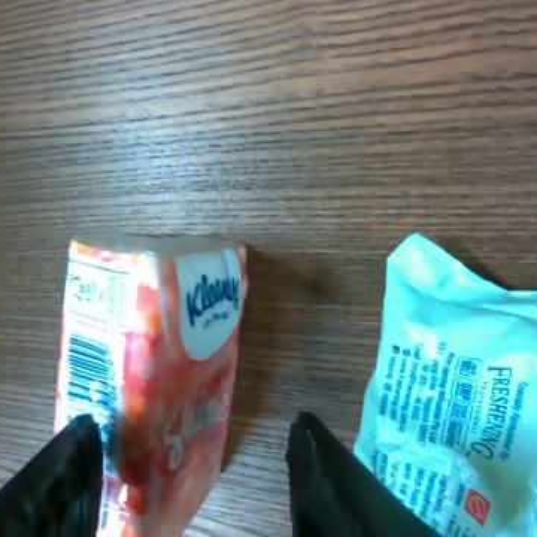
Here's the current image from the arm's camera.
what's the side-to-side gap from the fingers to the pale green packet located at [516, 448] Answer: Best guess: 0.061 meters right.
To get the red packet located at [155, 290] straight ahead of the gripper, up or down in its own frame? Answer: Shift up.
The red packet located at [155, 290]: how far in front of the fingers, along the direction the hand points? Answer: Approximately 0.008 meters.
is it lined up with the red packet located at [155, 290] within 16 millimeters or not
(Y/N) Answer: N
